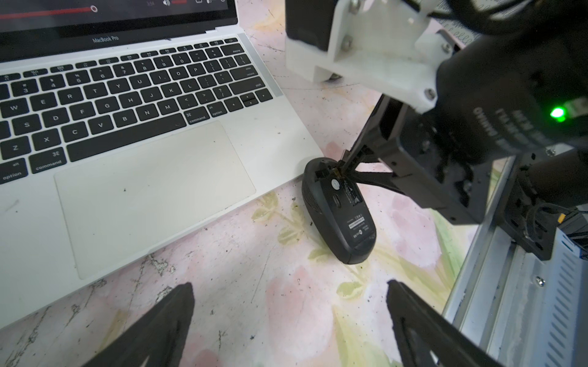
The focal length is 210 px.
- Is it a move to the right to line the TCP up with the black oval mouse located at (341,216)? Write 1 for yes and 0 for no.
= 1
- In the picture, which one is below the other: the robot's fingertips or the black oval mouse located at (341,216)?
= the robot's fingertips
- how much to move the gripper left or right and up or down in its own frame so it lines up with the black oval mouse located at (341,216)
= 4.6 cm right; 2.2 cm down
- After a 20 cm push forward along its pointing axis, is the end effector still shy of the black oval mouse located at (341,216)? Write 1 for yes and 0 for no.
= 0
